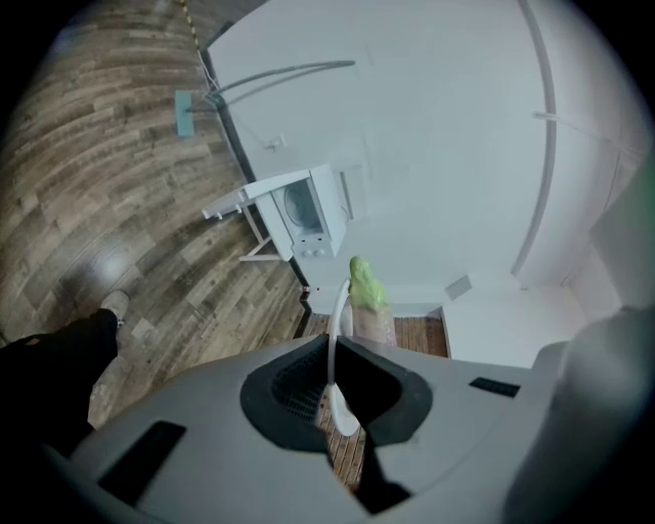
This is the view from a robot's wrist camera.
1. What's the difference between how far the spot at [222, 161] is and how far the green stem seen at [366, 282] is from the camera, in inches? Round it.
roughly 28 in
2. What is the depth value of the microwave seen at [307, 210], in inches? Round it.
roughly 36 in
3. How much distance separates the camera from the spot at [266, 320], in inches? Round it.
roughly 47 in
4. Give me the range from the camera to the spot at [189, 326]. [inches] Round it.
roughly 25 in
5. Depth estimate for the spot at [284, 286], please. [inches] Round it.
roughly 56 in
